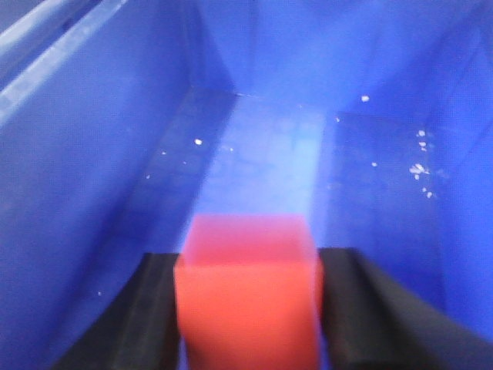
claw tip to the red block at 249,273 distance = 3 cm.
